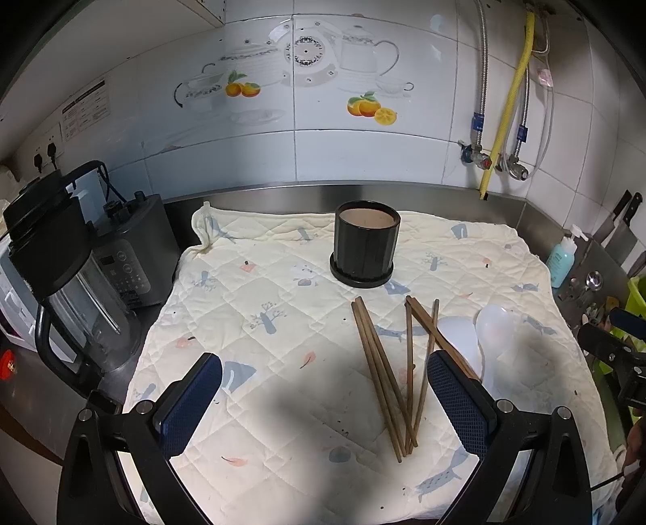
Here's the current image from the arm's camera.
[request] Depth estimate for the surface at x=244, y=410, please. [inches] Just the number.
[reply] 9.9
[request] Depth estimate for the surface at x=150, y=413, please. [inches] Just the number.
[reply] 2.4
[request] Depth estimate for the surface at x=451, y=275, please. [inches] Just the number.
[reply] 17.0
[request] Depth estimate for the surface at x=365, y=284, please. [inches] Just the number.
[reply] 15.8
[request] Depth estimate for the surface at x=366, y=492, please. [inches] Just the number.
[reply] 7.1
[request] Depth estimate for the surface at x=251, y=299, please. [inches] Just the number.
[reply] 15.1
